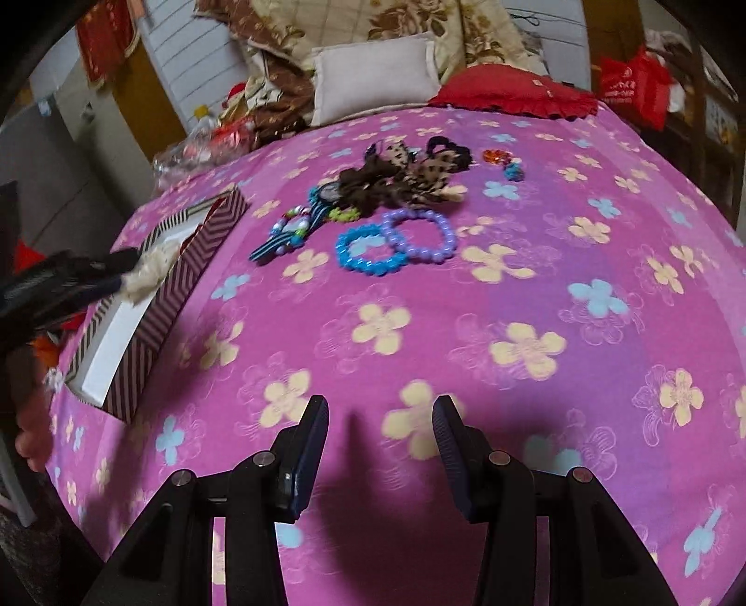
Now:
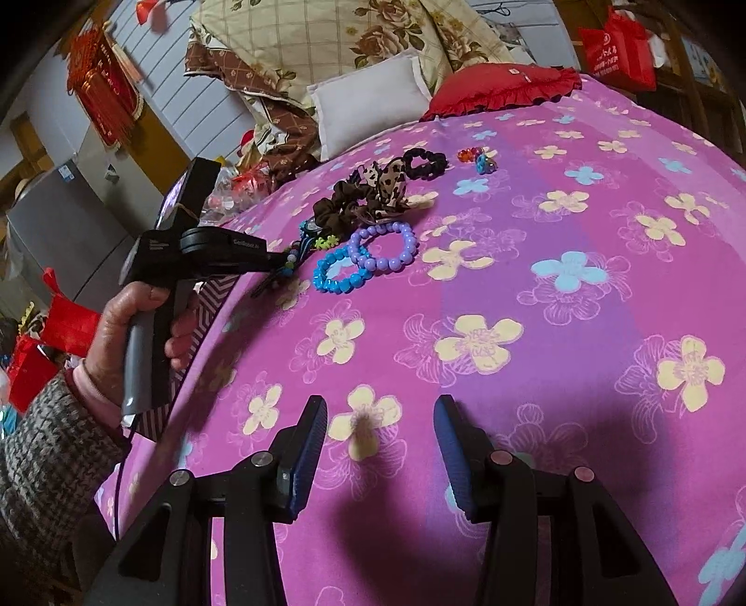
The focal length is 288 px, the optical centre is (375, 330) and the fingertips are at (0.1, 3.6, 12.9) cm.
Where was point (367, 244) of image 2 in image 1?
[396, 226]
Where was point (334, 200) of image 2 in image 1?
[364, 173]
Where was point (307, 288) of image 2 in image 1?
[325, 263]
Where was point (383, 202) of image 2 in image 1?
[416, 186]
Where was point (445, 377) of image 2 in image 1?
[502, 380]
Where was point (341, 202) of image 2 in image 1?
[372, 177]
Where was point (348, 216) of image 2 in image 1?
[378, 192]
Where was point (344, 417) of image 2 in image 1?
[400, 414]
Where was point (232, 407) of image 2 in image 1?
[239, 392]
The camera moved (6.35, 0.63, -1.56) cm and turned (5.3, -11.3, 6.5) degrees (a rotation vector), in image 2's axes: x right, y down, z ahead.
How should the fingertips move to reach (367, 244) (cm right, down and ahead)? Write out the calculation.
Same point in image 1: (396, 226)
Lens distortion: small
Corrected for the turn = (396, 226) rotated by (-5.3, 11.3, -6.5) degrees = (442, 248)
Shift in x = 442 − 367 = 75 px
Pixels from centre = 442 − 375 = 67 px
Depth = (focal length × move right − pixels from centre × move ahead) / shift = (288 × 6.35 − 67 × (-1.56)) / 75 = (1828.8 − (-104.52)) / 75 = 1933.32 / 75 = 25.8 cm
Right of the camera ≈ -0.7 cm
Down from the camera ≈ -8.0 cm
Offset = (right, down, depth) − fingertips = (-0.7, -8.0, 25.8) − (0.1, 3.6, 12.9) = (-0.8, -11.6, 12.9) cm
Would the fingertips close on that exact spot? no
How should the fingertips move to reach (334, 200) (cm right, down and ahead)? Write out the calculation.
Same point in image 1: (364, 173)
Lens distortion: large, but it has little effect on this depth
Corrected for the turn = (364, 173) rotated by (-5.3, 11.3, -6.5) degrees = (405, 204)
Shift in x = 405 − 334 = 71 px
Pixels from centre = 405 − 375 = 30 px
Depth = (focal length × move right − pixels from centre × move ahead) / shift = (288 × 6.35 − 30 × (-1.56)) / 71 = (1828.8 − (-46.8)) / 71 = 1875.6 / 71 = 26.4 cm
Right of the camera ≈ -4.1 cm
Down from the camera ≈ -13.1 cm
Offset = (right, down, depth) − fingertips = (-4.1, -13.1, 26.4) − (0.1, 3.6, 12.9) = (-4.2, -16.7, 13.5) cm
Would the fingertips close on that exact spot? no
